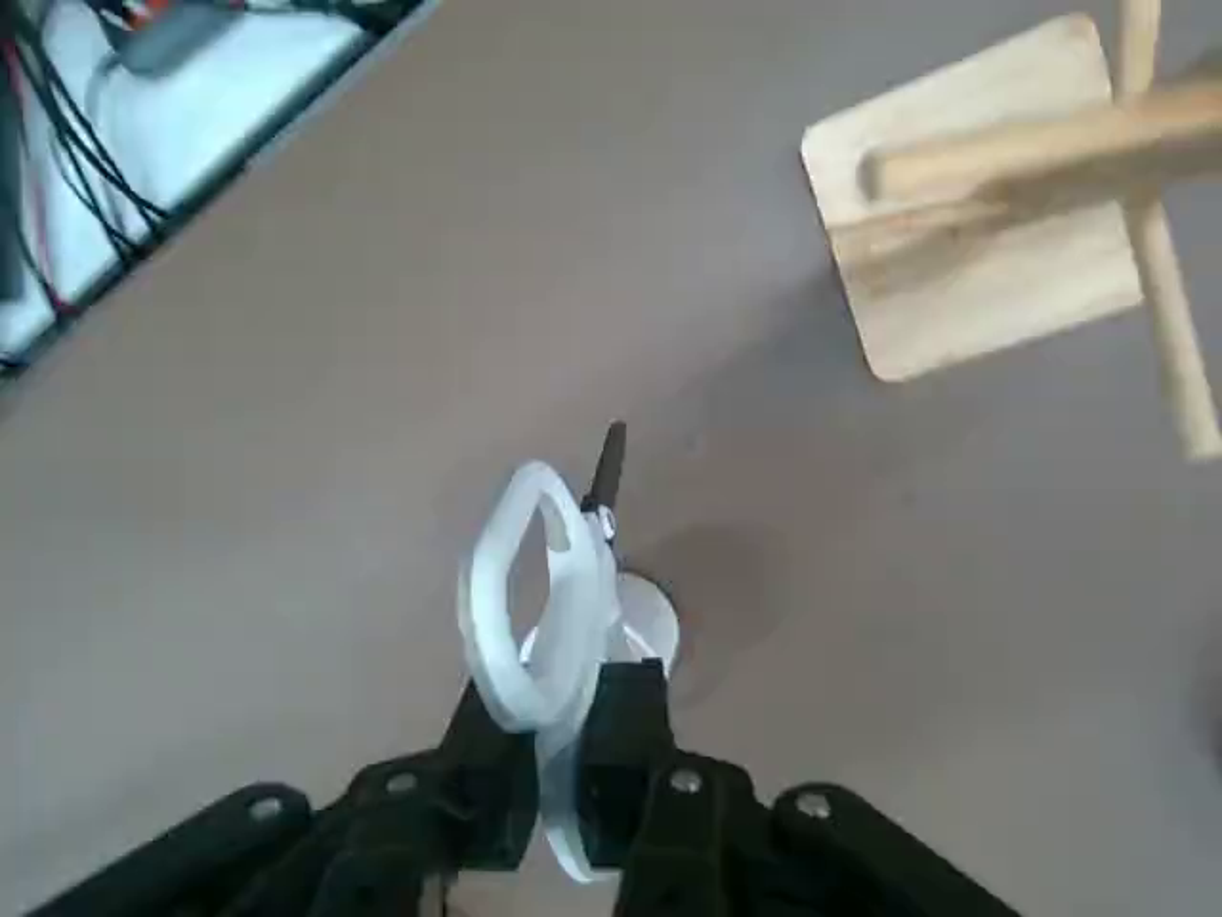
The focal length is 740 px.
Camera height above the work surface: 49 centimetres.
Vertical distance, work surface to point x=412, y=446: 0 centimetres.
